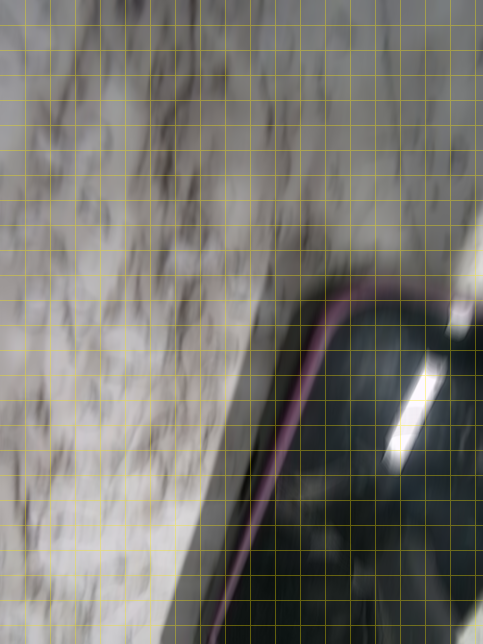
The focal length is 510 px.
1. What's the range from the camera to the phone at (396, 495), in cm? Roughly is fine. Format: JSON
{"value_cm": 12}
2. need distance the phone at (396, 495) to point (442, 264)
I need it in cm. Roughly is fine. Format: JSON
{"value_cm": 6}
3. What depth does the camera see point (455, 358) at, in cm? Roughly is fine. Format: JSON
{"value_cm": 11}
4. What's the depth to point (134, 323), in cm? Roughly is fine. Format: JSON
{"value_cm": 11}
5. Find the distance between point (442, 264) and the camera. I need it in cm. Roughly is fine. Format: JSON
{"value_cm": 12}
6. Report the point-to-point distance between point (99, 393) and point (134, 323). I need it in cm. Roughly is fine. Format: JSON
{"value_cm": 2}
